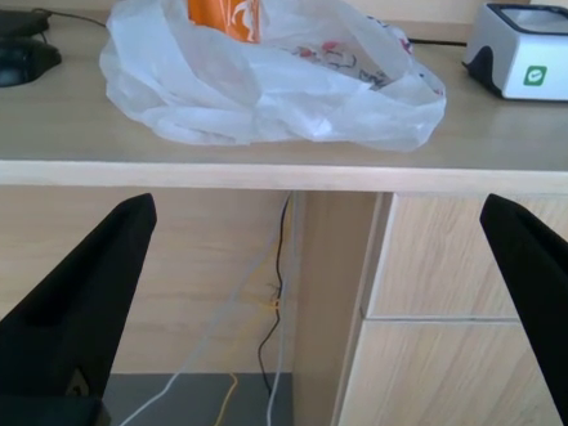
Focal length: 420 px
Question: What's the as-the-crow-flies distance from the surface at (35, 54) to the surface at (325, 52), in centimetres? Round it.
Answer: About 28cm

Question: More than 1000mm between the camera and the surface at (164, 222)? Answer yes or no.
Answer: No

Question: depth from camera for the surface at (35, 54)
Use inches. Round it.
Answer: About 15in

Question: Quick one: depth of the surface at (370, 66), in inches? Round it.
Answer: About 15in

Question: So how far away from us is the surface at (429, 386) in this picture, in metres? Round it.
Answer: About 0.40m

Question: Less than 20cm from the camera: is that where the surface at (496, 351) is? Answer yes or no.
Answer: No

